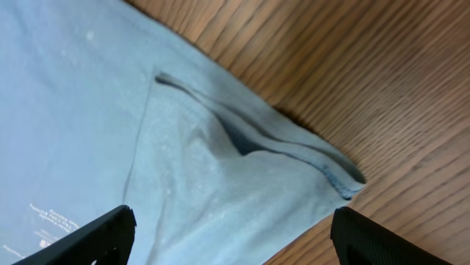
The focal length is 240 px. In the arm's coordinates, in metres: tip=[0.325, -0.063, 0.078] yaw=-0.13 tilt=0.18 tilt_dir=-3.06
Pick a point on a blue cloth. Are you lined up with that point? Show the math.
Blue cloth: pixel (169, 144)
Going straight down, the gripper lands at: (254, 127)
Offset right in the image ≈ -0.069 m
Offset up in the image ≈ -0.023 m
Image right, in the arm's axes = (cos(yaw), sin(yaw)) = (cos(-0.13), sin(-0.13)) = (0.992, -0.130)
Image up, in the arm's axes = (-sin(yaw), cos(yaw)) = (0.130, 0.992)
Move = offset right × image right + offset up × image up = -0.069 × (0.992, -0.130) + (-0.023) × (0.130, 0.992) = (-0.071, -0.014) m
Goal = tip + move = (0.325, -0.063) + (-0.071, -0.014) = (0.254, -0.077) m
Length of the move = √((-0.071)² + (-0.014)²) = 0.072 m
Lined up (within 0.02 m)? 0.072 ≥ 0.02, so no
